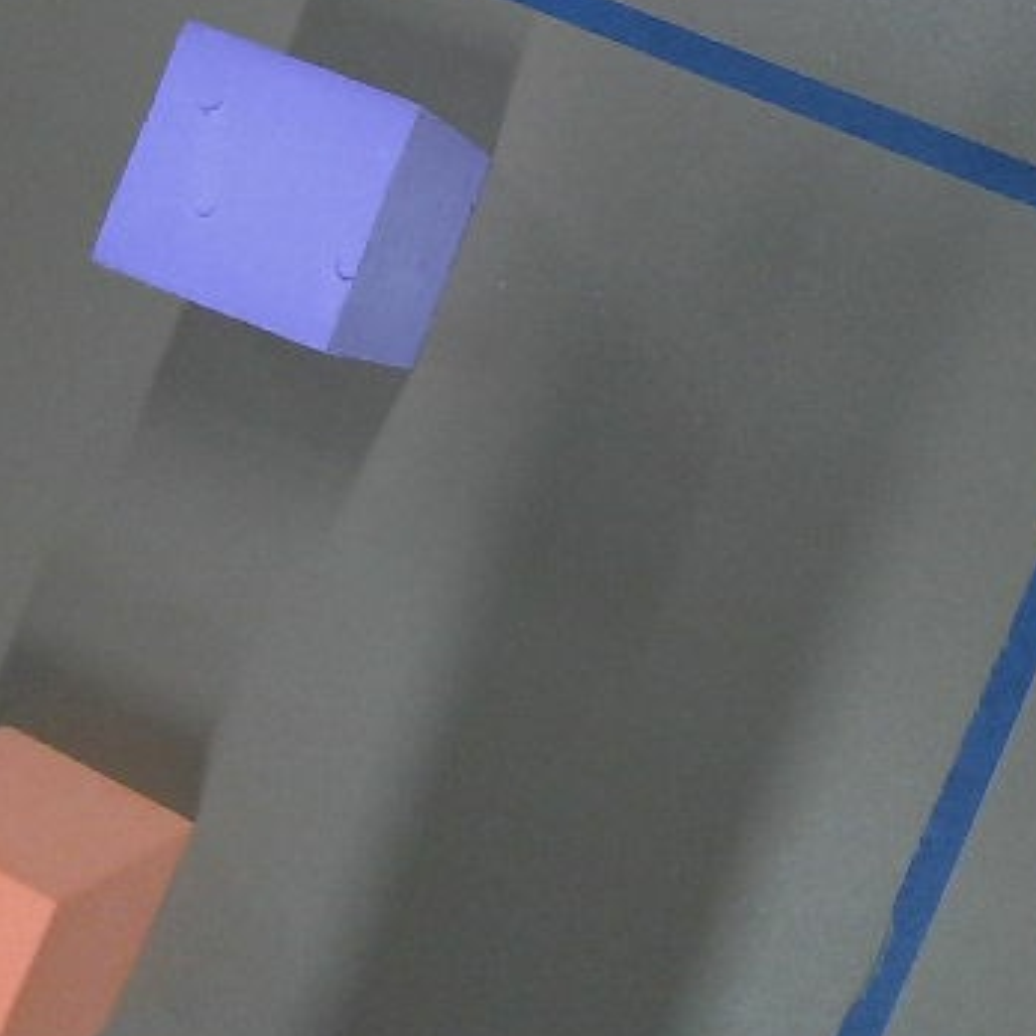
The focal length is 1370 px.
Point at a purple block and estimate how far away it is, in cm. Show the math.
Position in the image: (293, 194)
Opposite edges: (137, 141), (452, 258)
Size in pixels = sqrt((452 - 137)^2 + (258 - 141)^2) = 336 px
True size: about 8.0 cm
Depth = focal length * true size / size in pixels = 1370 * 8.0 / 336 = 32.6 cm
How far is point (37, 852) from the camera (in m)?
0.318
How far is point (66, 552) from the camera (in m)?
0.371
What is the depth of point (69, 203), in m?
0.378
